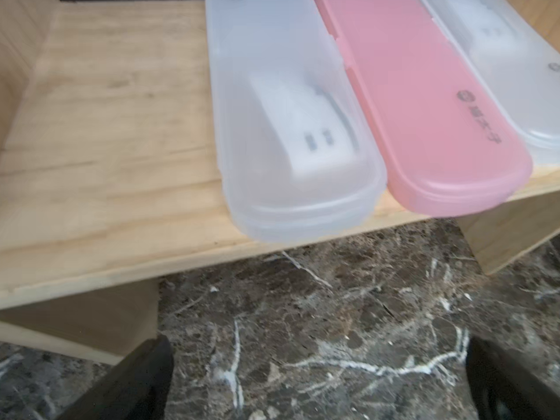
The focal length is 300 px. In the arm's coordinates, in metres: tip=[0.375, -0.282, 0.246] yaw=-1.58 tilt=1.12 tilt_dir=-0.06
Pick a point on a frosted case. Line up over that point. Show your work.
Frosted case: pixel (288, 113)
Where the gripper would land: (297, 401)
Gap right in the picture ≈ -0.018 m
Gap up in the picture ≈ 0.098 m
Picture right, in the arm's axes = (cos(yaw), sin(yaw)) = (cos(-1.58), sin(-1.58)) = (-0.009, -1.000)
Picture up, in the arm's axes = (-sin(yaw), cos(yaw)) = (1.000, -0.009)
Move = gap right * picture right + gap up * picture up = -0.018 * (-0.009, -1.000) + 0.098 * (1.000, -0.009) = (0.098, 0.017) m
Goal = tip + move = (0.375, -0.282) + (0.098, 0.017) = (0.473, -0.265) m
Distance to move = sqrt(0.098^2 + 0.017^2) = 0.099 m
Lined up before moving (within 0.02 m)? 0.099 >= 0.02, so no
